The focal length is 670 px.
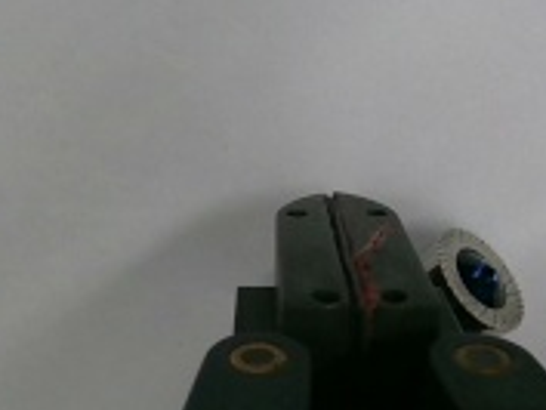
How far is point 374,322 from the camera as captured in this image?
2.99 inches

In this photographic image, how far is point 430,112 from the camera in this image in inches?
4.41

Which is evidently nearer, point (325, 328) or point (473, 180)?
point (325, 328)

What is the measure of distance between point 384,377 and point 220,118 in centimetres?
5.4

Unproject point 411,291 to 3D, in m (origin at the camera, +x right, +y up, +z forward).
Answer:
(0.016, -0.010, 0.078)

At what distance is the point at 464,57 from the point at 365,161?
24 millimetres

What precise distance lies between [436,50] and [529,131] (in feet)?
0.067

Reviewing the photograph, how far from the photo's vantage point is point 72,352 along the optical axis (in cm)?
11.6

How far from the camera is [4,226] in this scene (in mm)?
115

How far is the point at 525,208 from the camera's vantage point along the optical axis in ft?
0.371

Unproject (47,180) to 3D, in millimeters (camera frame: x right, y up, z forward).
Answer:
(-38, 4, 114)

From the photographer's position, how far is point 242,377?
0.223 feet

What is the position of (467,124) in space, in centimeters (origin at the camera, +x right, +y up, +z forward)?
(3.2, 1.3, 11.2)

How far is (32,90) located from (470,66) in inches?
2.89

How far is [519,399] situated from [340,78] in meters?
0.063

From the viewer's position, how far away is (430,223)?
11.4cm

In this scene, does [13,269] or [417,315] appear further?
[13,269]

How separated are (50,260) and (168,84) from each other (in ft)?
0.119

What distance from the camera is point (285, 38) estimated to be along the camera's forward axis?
0.366 ft

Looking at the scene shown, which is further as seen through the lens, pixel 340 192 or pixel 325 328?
pixel 340 192

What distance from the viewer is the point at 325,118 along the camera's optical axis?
0.112 meters
